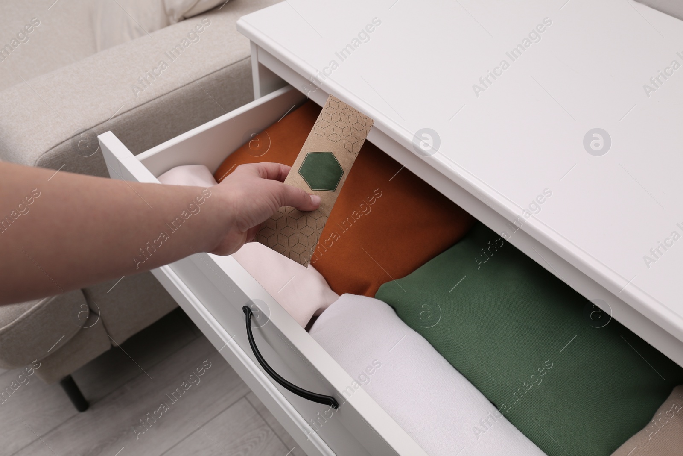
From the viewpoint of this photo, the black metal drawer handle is 21.4 inches away.
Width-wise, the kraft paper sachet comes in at 2.1 inches.
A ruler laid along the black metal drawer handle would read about 5.1 inches.
